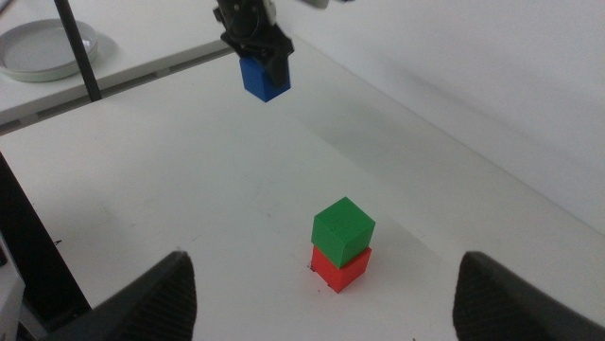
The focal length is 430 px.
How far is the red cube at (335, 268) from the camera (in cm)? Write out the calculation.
True span: about 6.8 cm
Endpoints: (311, 268), (365, 270)
Span in the image = sqrt((365 - 311)^2 + (270 - 268)^2) = 54 px
Depth = focal length * true span / span in the image = 430 * 6.8 / 54 = 54.1 cm
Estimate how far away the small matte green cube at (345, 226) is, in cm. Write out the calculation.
True span: about 6.5 cm
Endpoints: (322, 251), (361, 211)
Span in the image = sqrt((361 - 322)^2 + (251 - 211)^2) = 56 px
Depth = focal length * true span / span in the image = 430 * 6.5 / 56 = 49.9 cm
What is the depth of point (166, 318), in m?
0.096
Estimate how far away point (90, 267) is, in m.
0.529
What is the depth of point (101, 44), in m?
0.847
